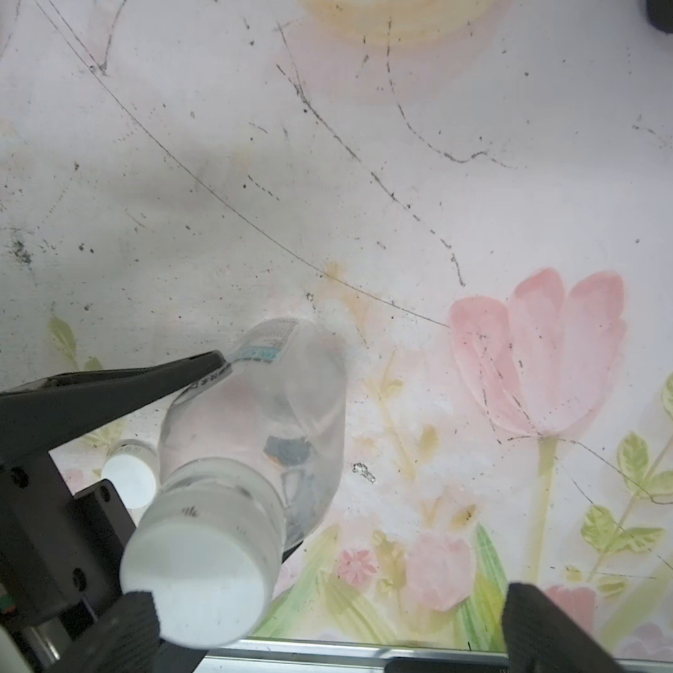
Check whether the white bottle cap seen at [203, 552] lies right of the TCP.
No
